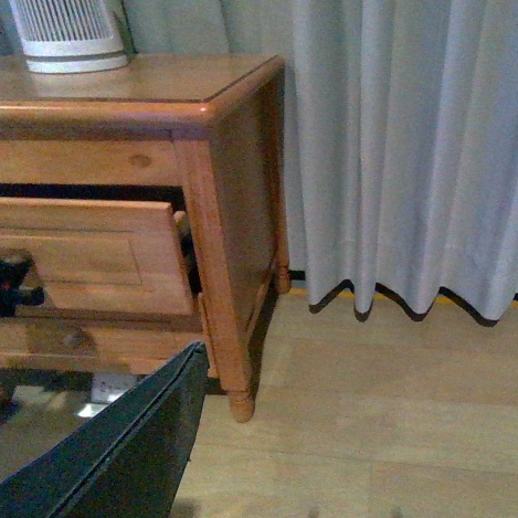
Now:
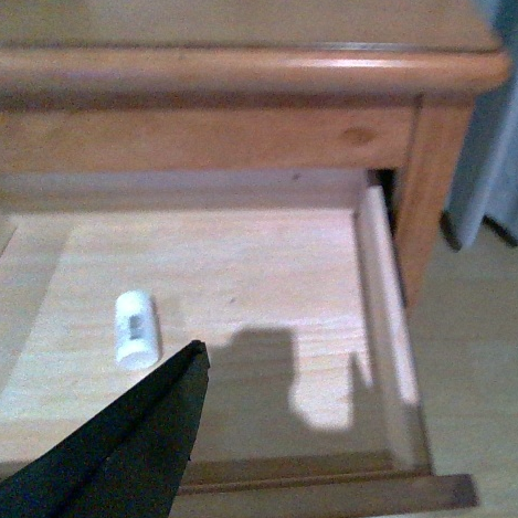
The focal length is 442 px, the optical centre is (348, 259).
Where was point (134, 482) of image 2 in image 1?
on the gripper
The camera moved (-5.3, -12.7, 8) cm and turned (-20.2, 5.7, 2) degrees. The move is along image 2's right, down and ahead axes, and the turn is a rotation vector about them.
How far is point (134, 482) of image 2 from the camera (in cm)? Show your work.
Match in image 1: it moves with the camera, so can't triangulate
Estimated depth ≈ 7.3 cm
